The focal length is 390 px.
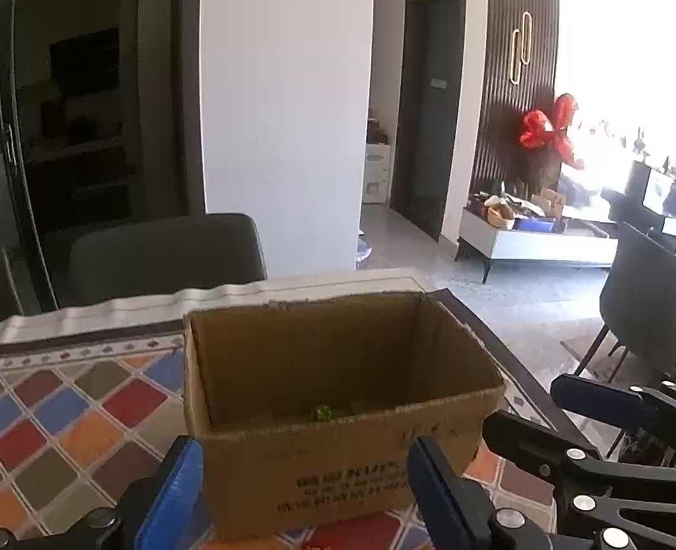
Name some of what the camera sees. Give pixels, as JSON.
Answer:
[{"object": "open cardboard box", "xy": [341, 419]}]

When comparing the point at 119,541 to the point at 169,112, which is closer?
the point at 119,541

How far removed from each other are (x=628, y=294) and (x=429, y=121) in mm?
2505

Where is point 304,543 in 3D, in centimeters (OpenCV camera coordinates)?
(-2.5, 22.9, 27.7)

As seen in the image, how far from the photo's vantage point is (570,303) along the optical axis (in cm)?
234.2

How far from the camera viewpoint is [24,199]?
44.67 inches

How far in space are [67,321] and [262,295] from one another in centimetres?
35.0

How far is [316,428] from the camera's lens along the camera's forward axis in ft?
0.724

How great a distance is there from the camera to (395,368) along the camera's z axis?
1.373ft

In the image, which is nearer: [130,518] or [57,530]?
[130,518]

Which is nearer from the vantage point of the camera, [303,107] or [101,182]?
[303,107]

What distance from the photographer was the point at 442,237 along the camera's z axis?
9.689 feet

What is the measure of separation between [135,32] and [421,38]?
2679mm

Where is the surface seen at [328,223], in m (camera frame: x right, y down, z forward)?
(-0.036, -0.206, 1.537)

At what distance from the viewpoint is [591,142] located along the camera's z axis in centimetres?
258.6

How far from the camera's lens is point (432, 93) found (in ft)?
10.073

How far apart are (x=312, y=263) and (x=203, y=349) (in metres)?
1.264

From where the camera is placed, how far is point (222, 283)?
69.4 centimetres
